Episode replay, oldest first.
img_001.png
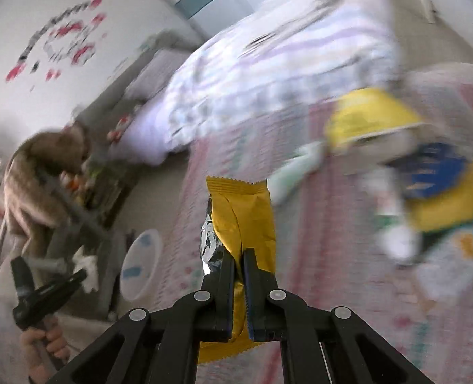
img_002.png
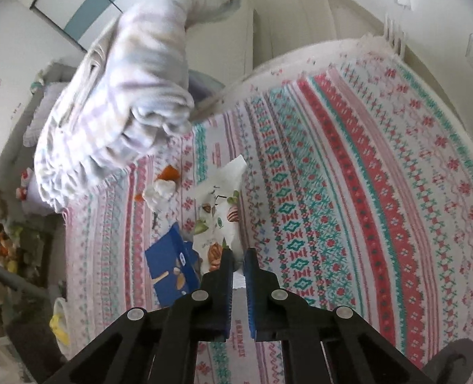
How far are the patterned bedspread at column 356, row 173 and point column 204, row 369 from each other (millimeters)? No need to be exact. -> 255
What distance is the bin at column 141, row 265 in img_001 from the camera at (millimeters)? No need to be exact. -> 515
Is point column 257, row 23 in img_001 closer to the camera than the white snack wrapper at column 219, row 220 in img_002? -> No
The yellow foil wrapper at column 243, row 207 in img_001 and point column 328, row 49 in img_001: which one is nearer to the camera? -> yellow foil wrapper at column 243, row 207 in img_001
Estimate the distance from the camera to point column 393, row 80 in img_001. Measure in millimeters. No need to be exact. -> 200
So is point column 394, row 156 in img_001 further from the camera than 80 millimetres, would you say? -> Yes
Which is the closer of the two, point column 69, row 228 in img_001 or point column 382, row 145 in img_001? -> point column 382, row 145 in img_001
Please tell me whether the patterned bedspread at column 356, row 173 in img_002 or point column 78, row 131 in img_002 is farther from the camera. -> point column 78, row 131 in img_002
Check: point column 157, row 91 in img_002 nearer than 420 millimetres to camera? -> Yes
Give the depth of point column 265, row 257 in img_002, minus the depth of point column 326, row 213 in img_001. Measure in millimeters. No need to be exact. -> -52
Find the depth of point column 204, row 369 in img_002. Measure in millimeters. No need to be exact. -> 162
